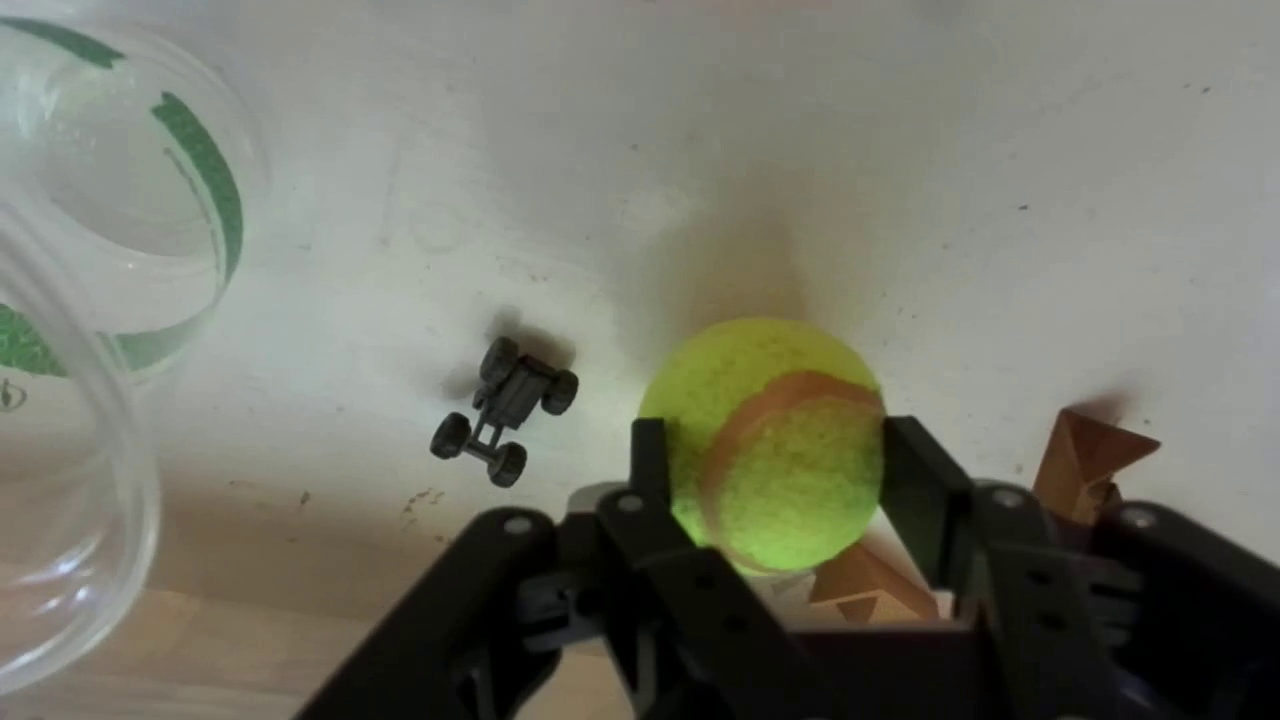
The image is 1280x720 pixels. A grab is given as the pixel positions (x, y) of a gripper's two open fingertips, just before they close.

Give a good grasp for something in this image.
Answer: [[987, 472], [1168, 445]]

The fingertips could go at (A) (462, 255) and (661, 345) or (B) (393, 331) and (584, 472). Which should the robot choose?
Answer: B

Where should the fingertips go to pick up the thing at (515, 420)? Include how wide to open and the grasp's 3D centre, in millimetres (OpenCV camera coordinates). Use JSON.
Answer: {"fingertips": [[430, 357], [577, 433]], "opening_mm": 47, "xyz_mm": [-38, 9, 205]}

